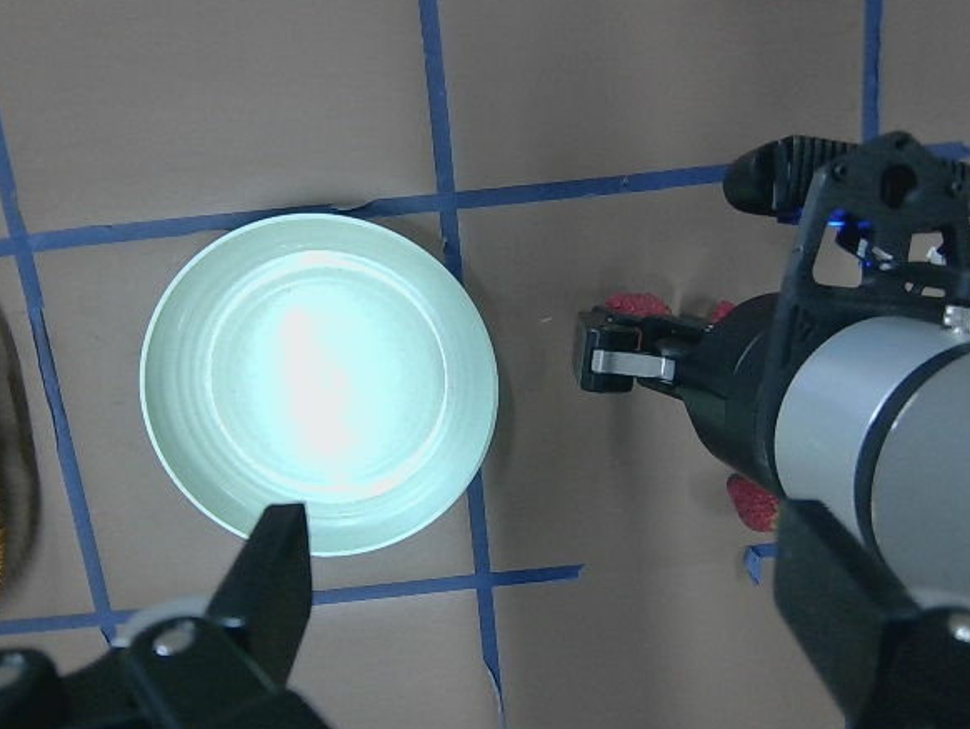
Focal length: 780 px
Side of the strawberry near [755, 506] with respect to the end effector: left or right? right
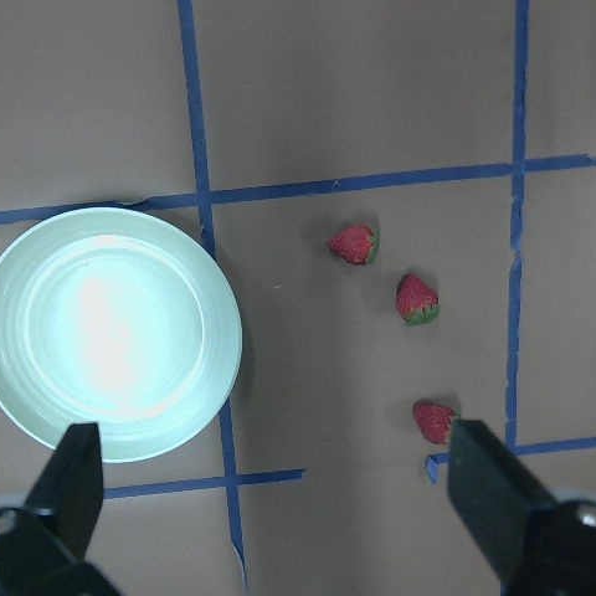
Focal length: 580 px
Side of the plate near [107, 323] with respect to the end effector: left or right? left
